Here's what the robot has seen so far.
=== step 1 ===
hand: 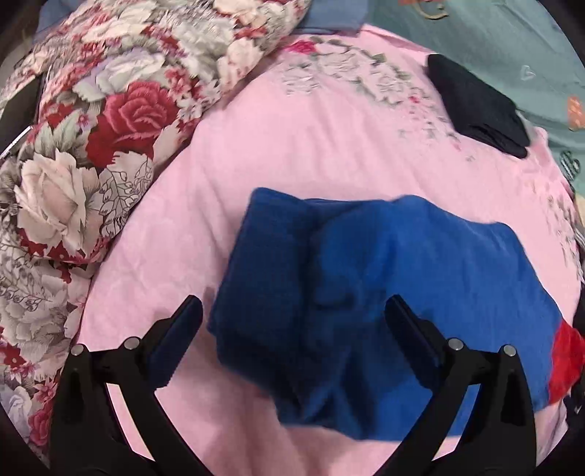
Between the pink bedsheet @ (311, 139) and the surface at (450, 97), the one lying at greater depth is the surface at (450, 97).
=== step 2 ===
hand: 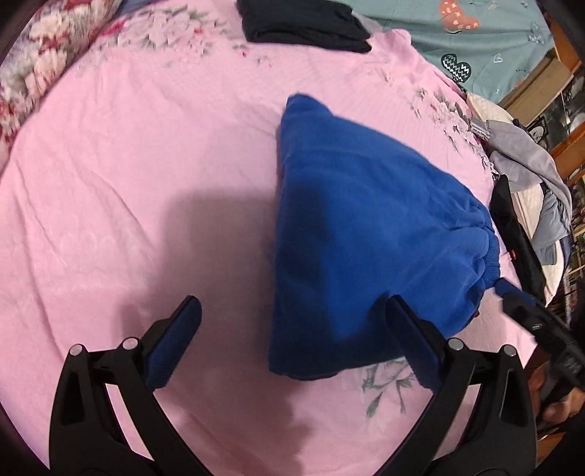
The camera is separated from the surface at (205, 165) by 6.3 inches.
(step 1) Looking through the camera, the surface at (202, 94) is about 6.4 inches away.
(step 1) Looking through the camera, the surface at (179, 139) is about 6.7 inches away.
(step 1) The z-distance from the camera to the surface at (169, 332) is 2.9 inches.
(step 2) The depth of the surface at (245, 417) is 3.9 inches.
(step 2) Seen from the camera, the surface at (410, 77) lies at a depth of 13.2 inches.
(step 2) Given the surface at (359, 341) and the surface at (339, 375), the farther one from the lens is the surface at (339, 375).
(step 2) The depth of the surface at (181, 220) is 5.6 inches.
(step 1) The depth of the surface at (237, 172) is 7.0 inches.
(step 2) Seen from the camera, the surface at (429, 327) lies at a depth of 3.0 inches.
